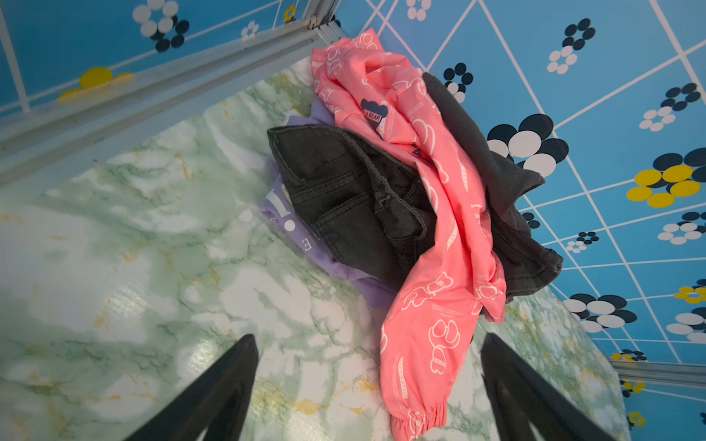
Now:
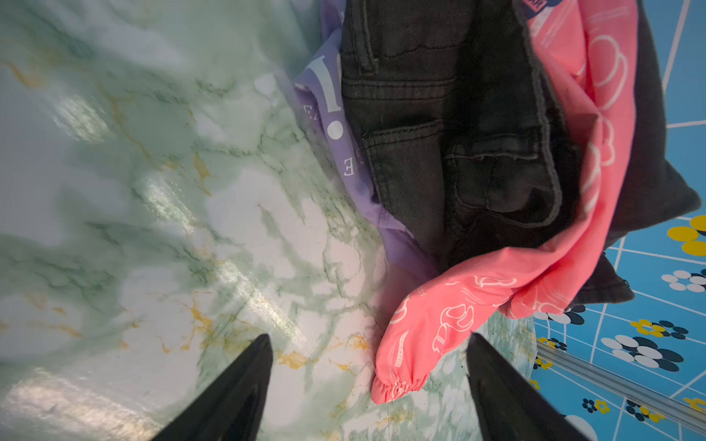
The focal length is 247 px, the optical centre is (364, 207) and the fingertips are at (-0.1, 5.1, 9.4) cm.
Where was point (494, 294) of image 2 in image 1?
[459, 300]
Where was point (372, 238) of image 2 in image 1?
[349, 291]
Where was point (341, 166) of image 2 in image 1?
[301, 245]
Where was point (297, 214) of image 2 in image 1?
[283, 288]
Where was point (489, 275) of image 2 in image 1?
[427, 281]
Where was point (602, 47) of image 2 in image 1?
[418, 125]
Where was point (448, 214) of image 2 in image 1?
[394, 251]
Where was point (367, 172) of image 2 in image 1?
[322, 243]
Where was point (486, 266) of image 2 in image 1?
[416, 275]
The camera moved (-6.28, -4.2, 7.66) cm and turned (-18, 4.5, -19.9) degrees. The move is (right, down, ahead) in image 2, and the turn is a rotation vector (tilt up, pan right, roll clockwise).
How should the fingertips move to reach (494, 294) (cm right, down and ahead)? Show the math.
Match in image 1: (459, 300)
Lens distortion: small
With the camera's turn undone = (459, 300) rotated by (18, -4.5, 19.9) degrees = (410, 239)
Shift in x = 410 − 494 = -84 px
Pixels from centre = 410 − 364 = 46 px
Depth = (focal length × move right − pixels from centre × move ahead) ÷ shift = (247 × (-6.28) − 46 × 7.66) ÷ (-84) = (-1551.16 − 352.36) ÷ (-84) = -1903.52 ÷ (-84) = 22.7 cm
Right of the camera ≈ 11.9 cm
Down from the camera ≈ 7.5 cm
From the fingertips = (right, down, depth) − fingertips = (11.9, 7.5, 22.7) − (-0.1, 5.1, 9.4) = (12.0, 2.4, 13.3) cm
Would the fingertips close on that exact spot? no
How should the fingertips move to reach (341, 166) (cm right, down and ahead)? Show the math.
Match in image 1: (301, 245)
Lens distortion: small
With the camera's turn undone = (301, 245) rotated by (18, -4.5, 19.9) degrees = (283, 140)
Shift in x = 283 − 341 = -58 px
Pixels from centre = 283 − 364 = -81 px
Depth = (focal length × move right − pixels from centre × move ahead) ÷ shift = (247 × (-6.28) − (-81) × 7.66) ÷ (-58) = (-1551.16 − (-620.46)) ÷ (-58) = -930.7 ÷ (-58) = 16.0 cm
Right of the camera ≈ -1.5 cm
Down from the camera ≈ -2.5 cm
From the fingertips = (right, down, depth) − fingertips = (-1.5, -2.5, 16.0) − (-0.1, 5.1, 9.4) = (-1.4, -7.6, 6.6) cm
Would the fingertips close on that exact spot? no
